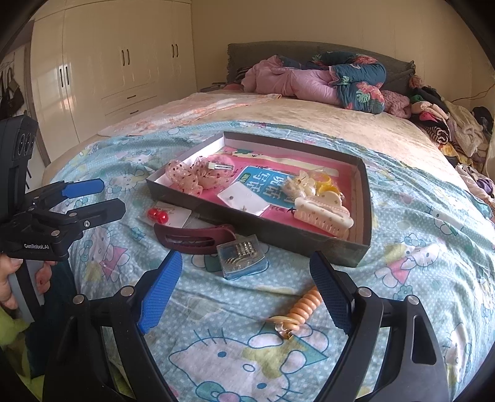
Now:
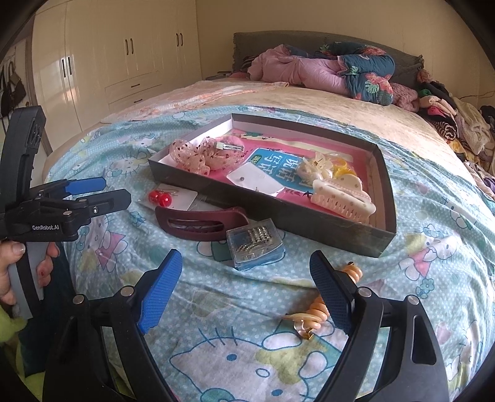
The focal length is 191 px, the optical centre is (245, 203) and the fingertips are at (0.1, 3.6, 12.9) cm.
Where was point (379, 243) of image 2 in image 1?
[354, 255]
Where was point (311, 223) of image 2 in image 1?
[292, 238]
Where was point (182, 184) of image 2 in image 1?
[177, 203]
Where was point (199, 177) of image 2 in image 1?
[192, 197]
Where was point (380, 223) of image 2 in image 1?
[359, 236]
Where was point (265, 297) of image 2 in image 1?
[250, 303]
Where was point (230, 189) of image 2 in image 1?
[220, 209]
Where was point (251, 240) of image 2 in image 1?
[238, 254]
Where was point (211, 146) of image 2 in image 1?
[203, 166]
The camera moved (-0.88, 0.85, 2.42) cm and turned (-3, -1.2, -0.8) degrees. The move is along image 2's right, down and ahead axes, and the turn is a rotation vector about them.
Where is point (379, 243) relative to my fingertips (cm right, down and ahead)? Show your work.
Same point in image 1: (354, 255)
Lens distortion: too large to triangulate
Depth by eye ≈ 13.5 cm
Right of the camera ≈ 11.8 cm
Down from the camera ≈ 3.6 cm
From the fingertips = (right, down, depth) − fingertips = (11.8, 3.6, 13.5) − (0.1, 3.6, 12.9) = (11.7, 0.0, 0.6) cm
Between the fingers? no
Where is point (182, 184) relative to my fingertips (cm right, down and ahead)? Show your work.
Same point in image 1: (177, 203)
Lens distortion: small
Corrected for the turn = (177, 203) rotated by (3, 1.2, 0.8) degrees = (181, 192)
Disparity in y = 192 − 184 = 8 px, too small to triangulate
Depth by eye ≈ 22.0 cm
Right of the camera ≈ -7.7 cm
Down from the camera ≈ -2.2 cm
From the fingertips = (right, down, depth) − fingertips = (-7.7, -2.2, 22.0) − (0.1, 3.6, 12.9) = (-7.8, -5.8, 9.1) cm
Between the fingers? no
